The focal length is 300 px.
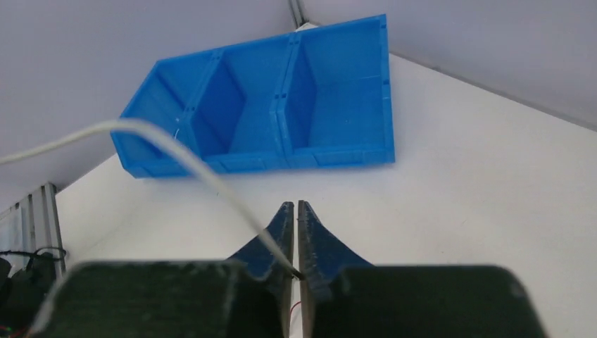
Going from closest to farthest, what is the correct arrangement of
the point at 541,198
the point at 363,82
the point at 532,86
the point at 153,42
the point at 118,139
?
the point at 541,198, the point at 532,86, the point at 118,139, the point at 363,82, the point at 153,42

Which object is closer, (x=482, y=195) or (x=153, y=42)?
(x=482, y=195)

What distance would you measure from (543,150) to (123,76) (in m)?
0.764

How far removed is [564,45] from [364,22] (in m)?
0.263

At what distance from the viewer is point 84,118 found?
64.8 centimetres

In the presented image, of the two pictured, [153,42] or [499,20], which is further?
[153,42]

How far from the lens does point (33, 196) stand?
0.656 m

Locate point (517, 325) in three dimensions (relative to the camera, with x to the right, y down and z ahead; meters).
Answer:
(0.021, 0.015, 0.029)

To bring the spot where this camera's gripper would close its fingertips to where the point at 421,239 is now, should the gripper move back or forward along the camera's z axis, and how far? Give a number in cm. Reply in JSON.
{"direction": "forward", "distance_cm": 22.5}

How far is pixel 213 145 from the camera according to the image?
1.687ft

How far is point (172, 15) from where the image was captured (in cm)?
64.1

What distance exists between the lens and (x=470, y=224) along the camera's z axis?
1.206ft

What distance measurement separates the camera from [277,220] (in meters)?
0.116

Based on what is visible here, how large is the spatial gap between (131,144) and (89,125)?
0.211m

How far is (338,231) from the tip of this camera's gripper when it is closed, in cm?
27.3

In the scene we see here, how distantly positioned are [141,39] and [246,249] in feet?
2.279

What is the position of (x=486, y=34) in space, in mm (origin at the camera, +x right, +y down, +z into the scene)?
(276, -202, 442)

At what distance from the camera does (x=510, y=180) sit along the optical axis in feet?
1.267

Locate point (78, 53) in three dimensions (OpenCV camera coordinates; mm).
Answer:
(-426, -228, 581)

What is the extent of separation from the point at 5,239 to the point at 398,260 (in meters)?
0.736

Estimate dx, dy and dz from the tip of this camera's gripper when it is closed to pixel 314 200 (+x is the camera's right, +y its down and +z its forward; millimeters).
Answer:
(24, 25, 301)

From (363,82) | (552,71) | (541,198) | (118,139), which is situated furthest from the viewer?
(363,82)

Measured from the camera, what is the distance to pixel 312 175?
1.568 feet

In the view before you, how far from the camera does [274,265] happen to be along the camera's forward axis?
0.073 metres

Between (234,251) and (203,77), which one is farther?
(203,77)

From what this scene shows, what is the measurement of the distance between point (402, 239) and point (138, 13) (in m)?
0.645

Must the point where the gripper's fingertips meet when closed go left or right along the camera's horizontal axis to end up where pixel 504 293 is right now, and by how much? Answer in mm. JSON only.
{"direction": "right", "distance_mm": 23}
